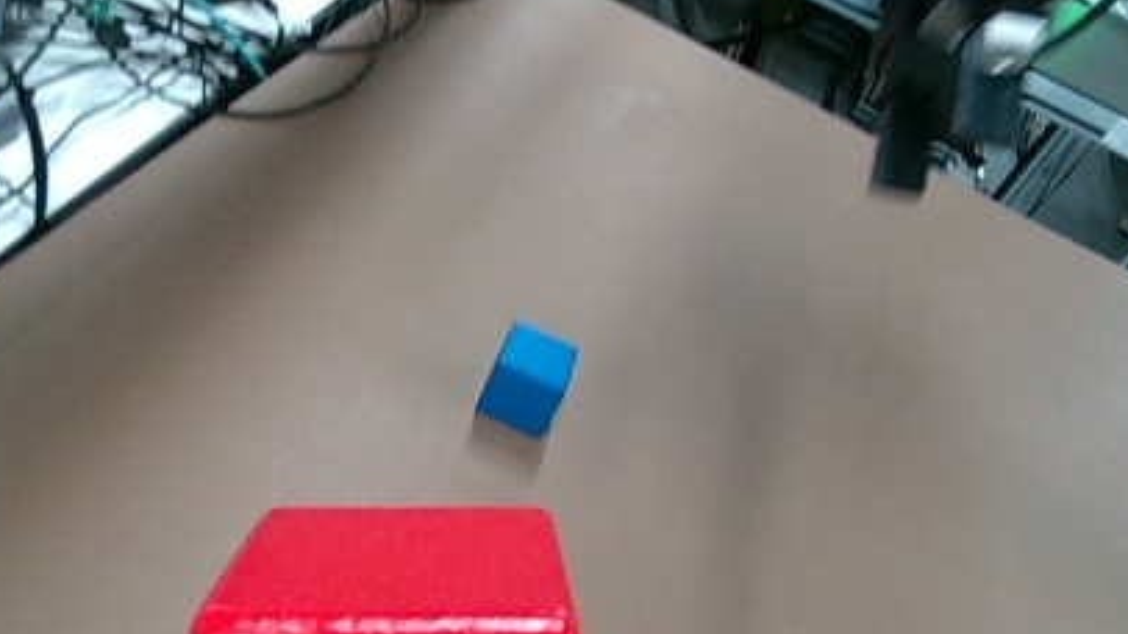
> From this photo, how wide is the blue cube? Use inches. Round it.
Around 2 in, I'd say.
